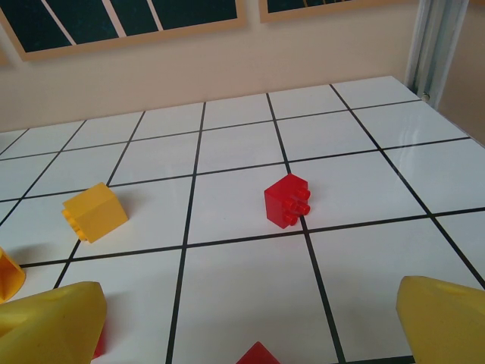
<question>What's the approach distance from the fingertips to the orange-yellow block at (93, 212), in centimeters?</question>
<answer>14.9 cm</answer>
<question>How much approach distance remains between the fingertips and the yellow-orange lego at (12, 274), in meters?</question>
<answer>0.109 m</answer>
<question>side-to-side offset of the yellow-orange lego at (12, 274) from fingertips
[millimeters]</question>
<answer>184 mm to the left</answer>
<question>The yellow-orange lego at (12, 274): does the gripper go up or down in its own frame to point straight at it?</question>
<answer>down</answer>
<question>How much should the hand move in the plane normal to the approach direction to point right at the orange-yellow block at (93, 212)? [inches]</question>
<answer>5.1 in to the left, 2.4 in down</answer>
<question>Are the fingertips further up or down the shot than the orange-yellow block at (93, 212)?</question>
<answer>down</answer>
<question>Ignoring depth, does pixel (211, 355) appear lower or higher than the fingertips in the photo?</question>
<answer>lower</answer>
